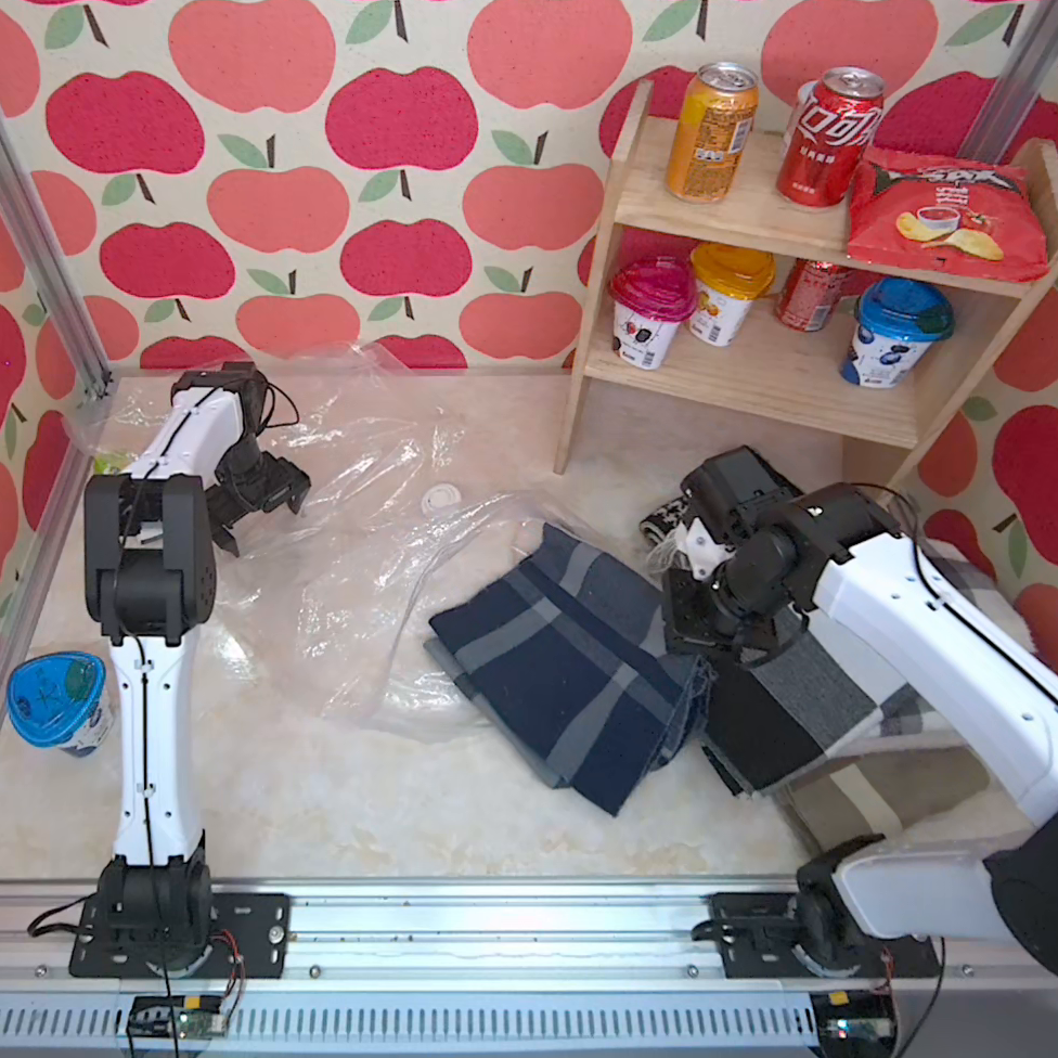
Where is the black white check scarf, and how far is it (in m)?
(774, 719), 0.810 m
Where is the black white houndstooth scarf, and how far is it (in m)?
(782, 484), 1.050 m
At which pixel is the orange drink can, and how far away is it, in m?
(709, 141), 0.731 m
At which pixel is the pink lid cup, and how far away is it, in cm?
(650, 295), 87.1 cm
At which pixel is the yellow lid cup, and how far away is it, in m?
(726, 279), 0.891 m
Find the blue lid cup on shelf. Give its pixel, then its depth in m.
(899, 320), 0.846 m
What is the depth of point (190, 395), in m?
0.799
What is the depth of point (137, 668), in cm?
64.6
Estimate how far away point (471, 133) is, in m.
0.987
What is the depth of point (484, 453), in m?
1.128
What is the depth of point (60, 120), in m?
0.964
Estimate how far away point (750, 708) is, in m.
0.816
